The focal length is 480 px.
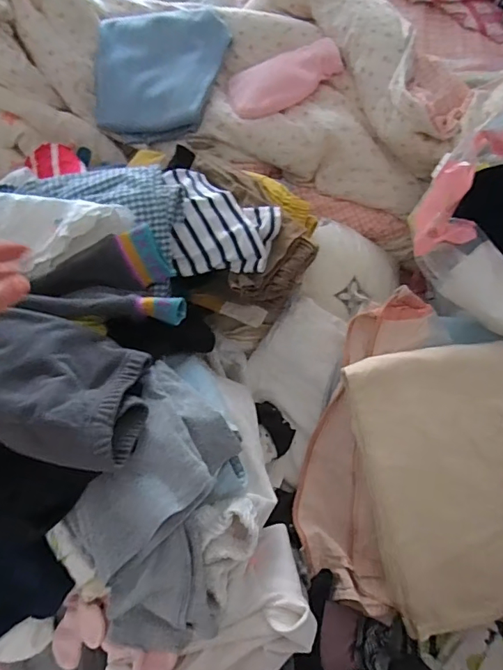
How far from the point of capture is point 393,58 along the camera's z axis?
28.23 inches

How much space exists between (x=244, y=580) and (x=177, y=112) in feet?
2.229

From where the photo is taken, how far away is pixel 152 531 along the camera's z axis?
17.66 inches

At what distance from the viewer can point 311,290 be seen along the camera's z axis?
2.370 ft

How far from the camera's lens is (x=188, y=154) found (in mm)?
691

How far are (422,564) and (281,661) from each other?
0.692ft

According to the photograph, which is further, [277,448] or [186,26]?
[186,26]

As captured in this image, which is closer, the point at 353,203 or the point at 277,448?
the point at 277,448

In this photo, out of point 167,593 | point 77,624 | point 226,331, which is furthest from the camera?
point 226,331

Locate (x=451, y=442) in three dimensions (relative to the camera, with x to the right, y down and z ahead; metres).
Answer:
(0.242, 0.130, 0.579)

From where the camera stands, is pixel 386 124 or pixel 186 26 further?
pixel 186 26

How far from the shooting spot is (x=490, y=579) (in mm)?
582

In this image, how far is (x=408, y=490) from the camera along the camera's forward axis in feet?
1.917

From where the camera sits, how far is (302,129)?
2.447ft

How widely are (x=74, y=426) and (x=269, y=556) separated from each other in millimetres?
266

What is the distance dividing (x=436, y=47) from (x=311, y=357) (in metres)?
0.770

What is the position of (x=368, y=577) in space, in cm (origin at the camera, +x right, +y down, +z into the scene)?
(15.2, 31.5, 62.2)

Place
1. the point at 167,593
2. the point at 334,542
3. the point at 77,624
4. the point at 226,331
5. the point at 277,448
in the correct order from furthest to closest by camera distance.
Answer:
the point at 226,331 → the point at 277,448 → the point at 334,542 → the point at 77,624 → the point at 167,593

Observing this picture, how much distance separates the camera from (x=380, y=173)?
0.751 meters

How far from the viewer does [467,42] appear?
994 millimetres

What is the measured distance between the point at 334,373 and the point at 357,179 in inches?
12.59

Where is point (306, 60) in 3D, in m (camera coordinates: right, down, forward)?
(0.085, -0.428, 0.746)

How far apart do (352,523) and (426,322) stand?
0.272 meters
